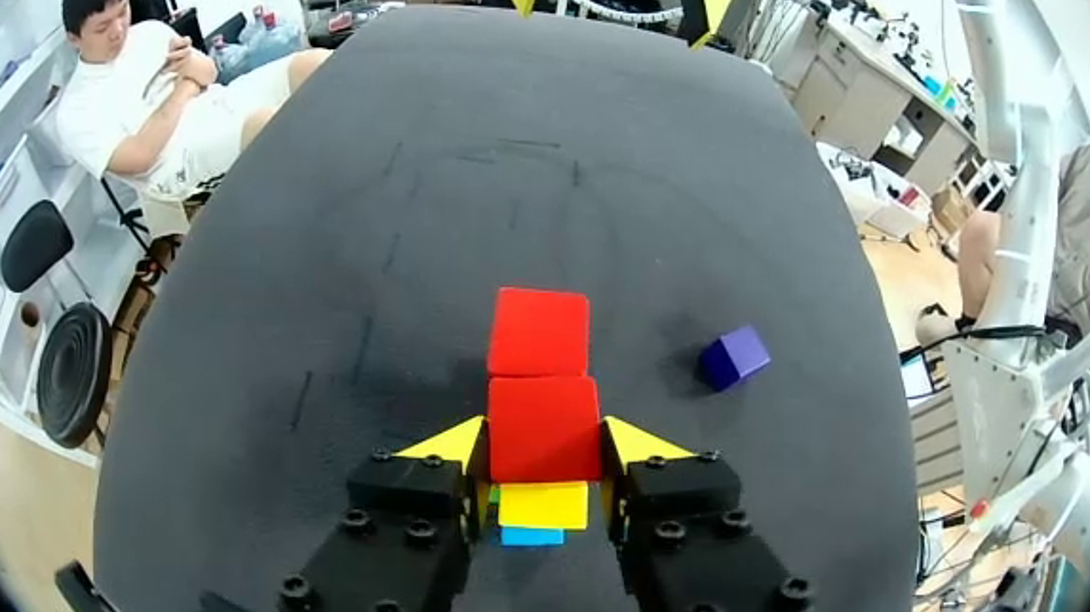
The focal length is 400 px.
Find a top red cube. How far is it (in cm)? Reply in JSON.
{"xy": [539, 329], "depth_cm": 12.6}
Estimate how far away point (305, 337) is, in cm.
23.1
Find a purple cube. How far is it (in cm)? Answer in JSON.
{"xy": [735, 356], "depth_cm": 22.7}
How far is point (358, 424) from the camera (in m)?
0.207
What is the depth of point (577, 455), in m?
0.099
